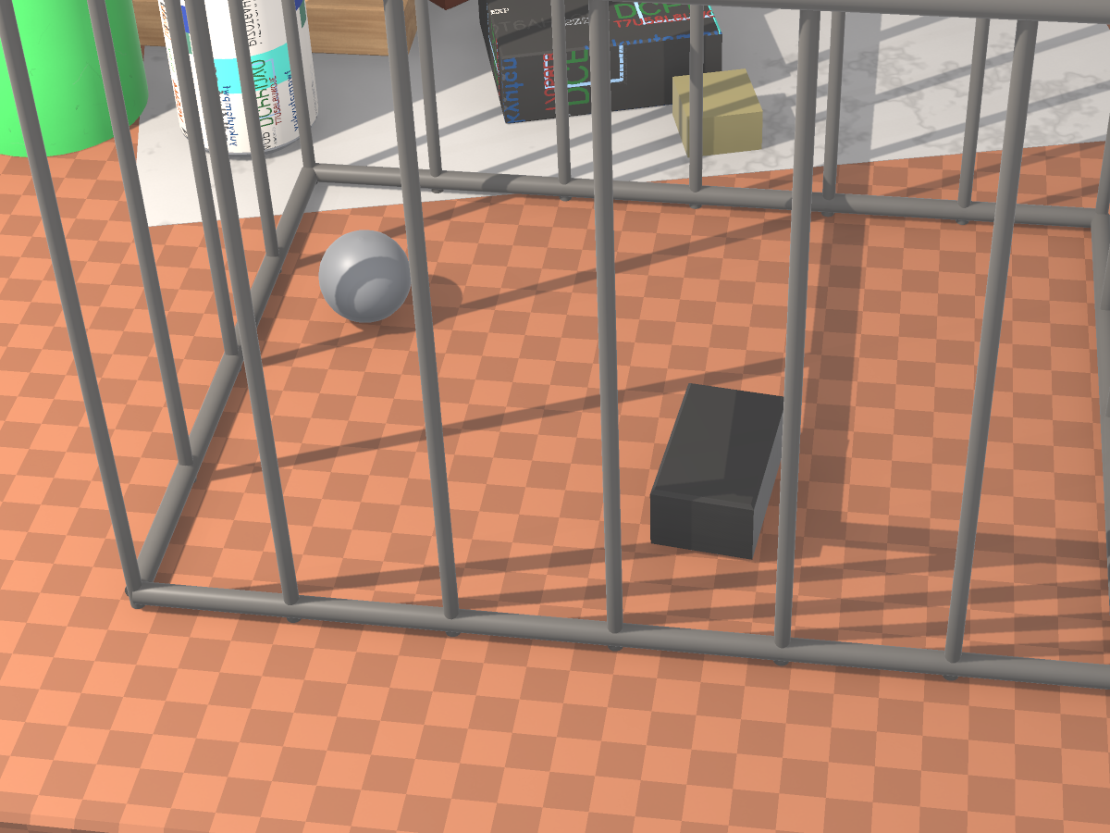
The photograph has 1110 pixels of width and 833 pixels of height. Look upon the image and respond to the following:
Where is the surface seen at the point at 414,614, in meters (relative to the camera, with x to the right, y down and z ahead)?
(-0.040, 0.057, 0.635)

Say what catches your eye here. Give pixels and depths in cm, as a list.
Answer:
- block [718,471]: 65.4 cm

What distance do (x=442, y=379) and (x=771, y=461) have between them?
121 mm

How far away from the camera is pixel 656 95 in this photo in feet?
2.761

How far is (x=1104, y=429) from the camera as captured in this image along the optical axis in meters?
0.685

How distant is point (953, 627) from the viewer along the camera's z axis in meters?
0.604

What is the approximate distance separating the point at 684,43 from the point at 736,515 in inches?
9.80

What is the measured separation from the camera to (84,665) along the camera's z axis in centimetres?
63.5

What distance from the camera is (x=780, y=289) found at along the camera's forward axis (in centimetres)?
75.7

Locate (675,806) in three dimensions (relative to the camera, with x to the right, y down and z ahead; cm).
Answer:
(3.2, 10.4, 58.8)

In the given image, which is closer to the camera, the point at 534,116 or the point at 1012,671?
the point at 1012,671

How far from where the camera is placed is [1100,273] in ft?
2.441

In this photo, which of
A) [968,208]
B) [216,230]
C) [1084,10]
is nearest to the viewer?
[1084,10]

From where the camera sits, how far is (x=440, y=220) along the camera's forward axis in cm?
79.4

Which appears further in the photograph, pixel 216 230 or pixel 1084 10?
pixel 216 230

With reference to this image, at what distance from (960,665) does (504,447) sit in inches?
6.53

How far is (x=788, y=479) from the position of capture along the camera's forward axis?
0.578 metres

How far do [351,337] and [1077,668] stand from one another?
10.64 inches
